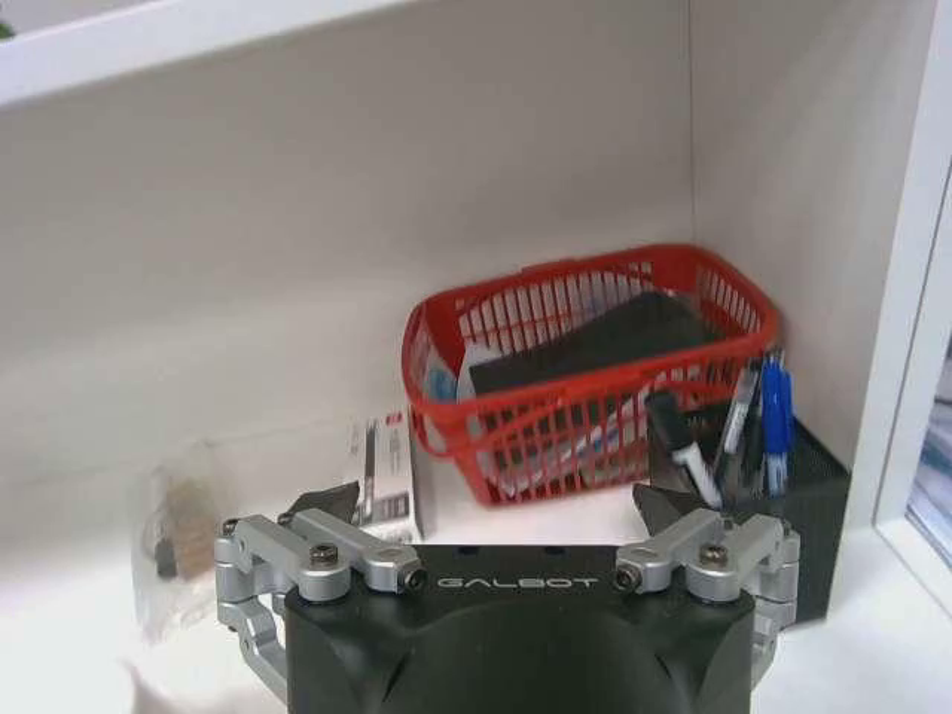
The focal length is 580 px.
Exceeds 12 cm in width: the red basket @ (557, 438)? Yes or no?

yes

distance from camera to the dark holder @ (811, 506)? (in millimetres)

272 mm

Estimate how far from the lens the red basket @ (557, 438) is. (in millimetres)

389 mm

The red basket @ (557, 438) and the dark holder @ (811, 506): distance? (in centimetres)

15.7 cm

